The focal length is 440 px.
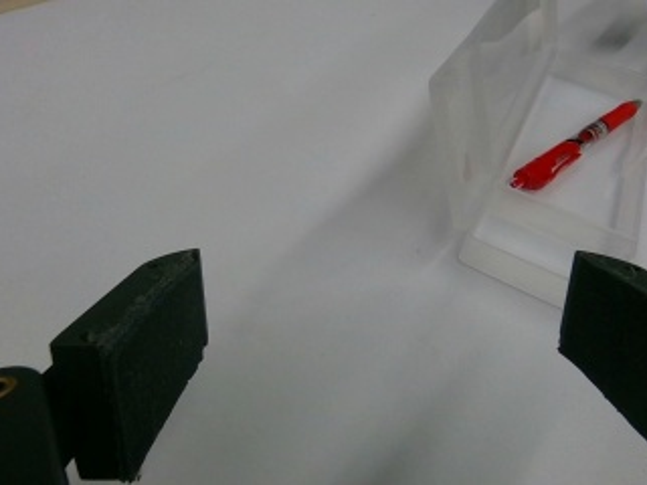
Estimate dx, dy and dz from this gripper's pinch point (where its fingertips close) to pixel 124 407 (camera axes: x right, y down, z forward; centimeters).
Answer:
(-4.5, 1.7, -4.7)

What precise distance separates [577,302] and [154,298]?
0.281ft

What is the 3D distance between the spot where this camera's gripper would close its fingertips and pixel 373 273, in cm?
9.5

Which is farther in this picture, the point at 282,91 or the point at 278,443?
the point at 282,91

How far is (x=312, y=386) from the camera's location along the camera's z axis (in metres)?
0.173

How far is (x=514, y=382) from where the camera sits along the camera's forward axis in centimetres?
17.5

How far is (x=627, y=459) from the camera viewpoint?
0.158 m

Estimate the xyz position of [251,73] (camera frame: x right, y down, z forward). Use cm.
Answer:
(-5.0, -11.8, 30.8)

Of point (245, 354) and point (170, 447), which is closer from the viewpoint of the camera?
point (170, 447)

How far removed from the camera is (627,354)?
80mm

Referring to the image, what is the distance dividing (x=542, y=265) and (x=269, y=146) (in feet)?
0.536

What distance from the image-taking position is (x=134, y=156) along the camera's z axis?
0.827ft

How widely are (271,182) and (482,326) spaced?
0.431ft

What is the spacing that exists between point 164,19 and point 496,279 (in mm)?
320

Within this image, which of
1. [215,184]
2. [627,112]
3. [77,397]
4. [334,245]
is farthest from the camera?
[627,112]

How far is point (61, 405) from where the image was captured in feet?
0.213

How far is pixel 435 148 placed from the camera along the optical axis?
0.265m

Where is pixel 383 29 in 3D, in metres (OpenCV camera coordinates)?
(0.049, -0.175, 0.357)

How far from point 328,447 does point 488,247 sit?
0.120 metres

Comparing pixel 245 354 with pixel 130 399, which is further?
pixel 245 354

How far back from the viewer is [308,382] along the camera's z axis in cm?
17.4

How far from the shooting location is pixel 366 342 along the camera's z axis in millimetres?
185

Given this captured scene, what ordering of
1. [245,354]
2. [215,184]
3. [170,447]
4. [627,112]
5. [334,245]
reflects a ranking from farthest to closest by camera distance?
[627,112], [215,184], [334,245], [245,354], [170,447]

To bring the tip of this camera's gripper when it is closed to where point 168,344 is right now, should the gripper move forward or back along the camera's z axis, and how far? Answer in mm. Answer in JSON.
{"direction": "back", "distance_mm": 34}

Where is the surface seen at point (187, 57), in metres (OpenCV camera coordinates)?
(-0.097, -0.133, 0.318)

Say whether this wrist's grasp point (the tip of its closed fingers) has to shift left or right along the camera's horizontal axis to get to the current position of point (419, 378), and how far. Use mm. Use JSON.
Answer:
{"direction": "right", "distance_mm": 24}

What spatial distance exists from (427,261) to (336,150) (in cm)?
9.1
